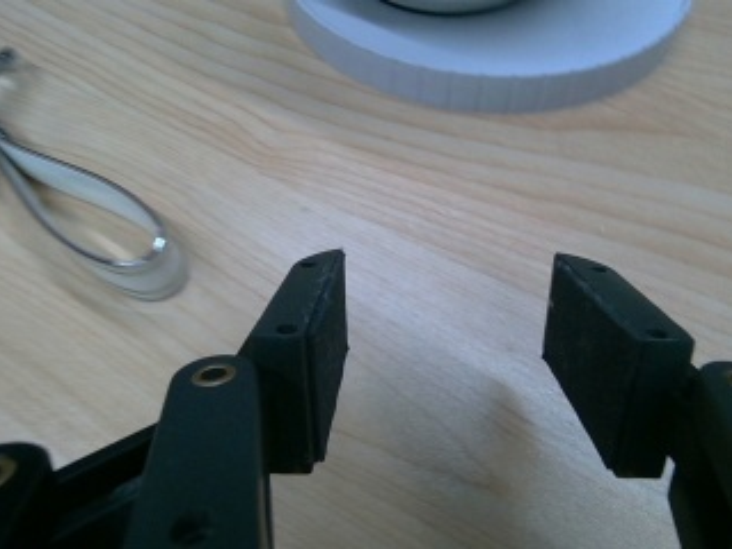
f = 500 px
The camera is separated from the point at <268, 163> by 0.162 metres.
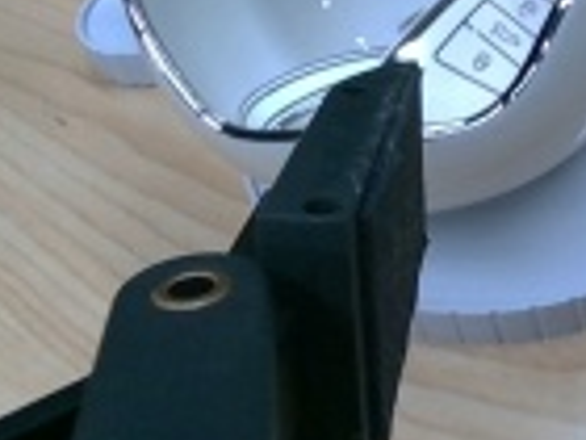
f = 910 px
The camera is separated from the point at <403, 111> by 0.099 metres.
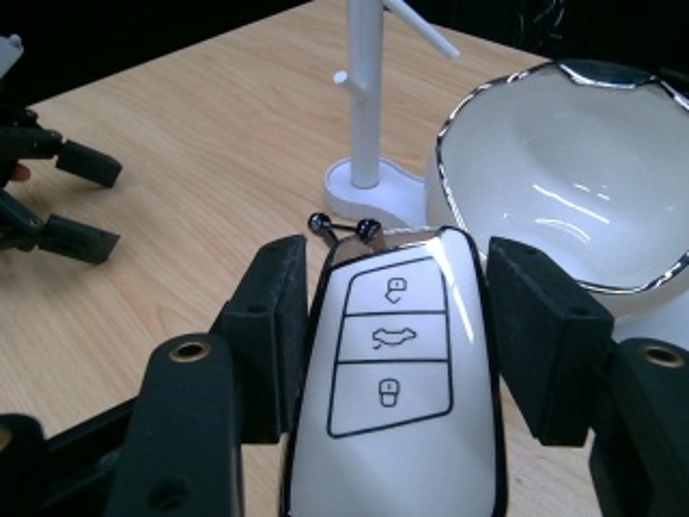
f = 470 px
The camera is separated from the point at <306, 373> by 0.093 metres.
